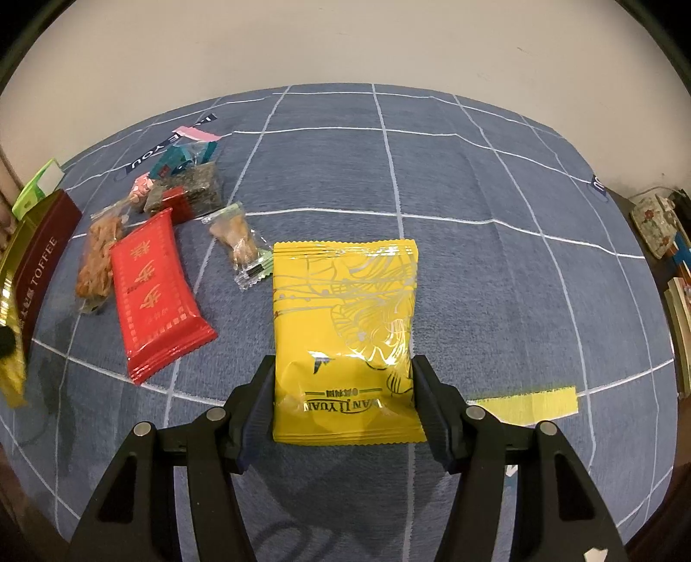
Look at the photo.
<question>Which direction, right or left, would the yellow foil snack packet seen at <344, 301> need to go to end up on the other side of the red packet seen at <162, 323> as seen by the camera?</question>
<answer>left</answer>
<question>A tight bounding box around the yellow foil snack packet seen at <344, 301> must grow to also include the red packet seen at <162, 323>. Which side edge has to be pushed outward, the right or left one?</question>
<answer>left</answer>
